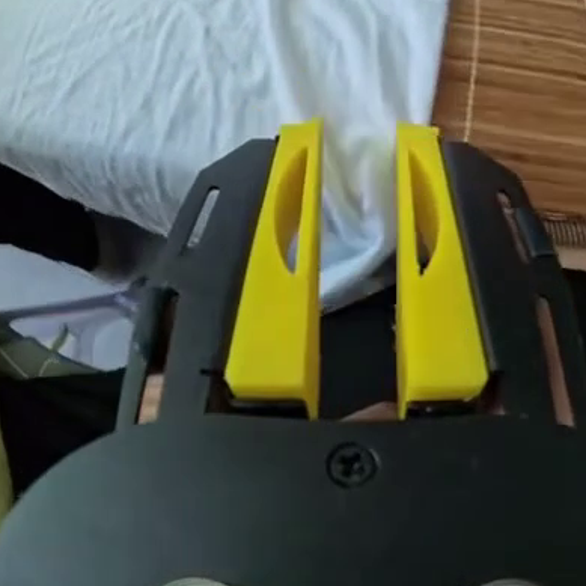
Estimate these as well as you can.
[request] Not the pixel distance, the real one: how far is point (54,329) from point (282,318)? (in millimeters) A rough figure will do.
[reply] About 583 mm
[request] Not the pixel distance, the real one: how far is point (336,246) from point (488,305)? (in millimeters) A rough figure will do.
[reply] About 132 mm
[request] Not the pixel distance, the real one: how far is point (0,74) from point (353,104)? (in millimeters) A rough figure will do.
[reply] About 280 mm
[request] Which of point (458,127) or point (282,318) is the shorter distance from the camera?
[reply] Point (282,318)
